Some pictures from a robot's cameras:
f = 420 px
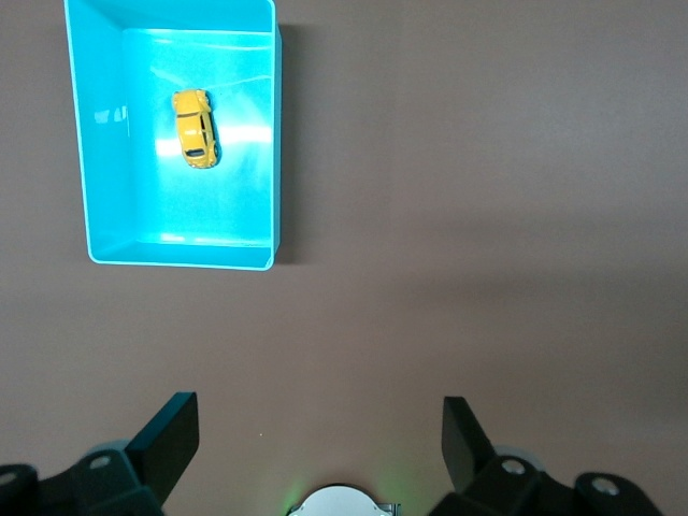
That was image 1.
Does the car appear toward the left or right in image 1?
Left.
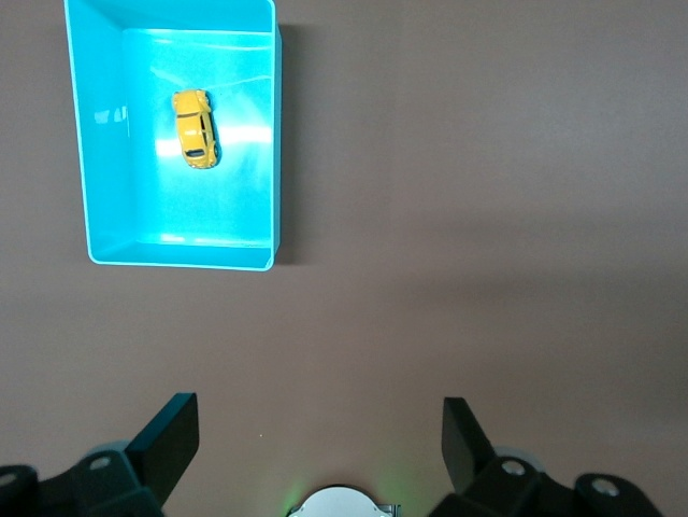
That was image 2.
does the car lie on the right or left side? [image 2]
Left.
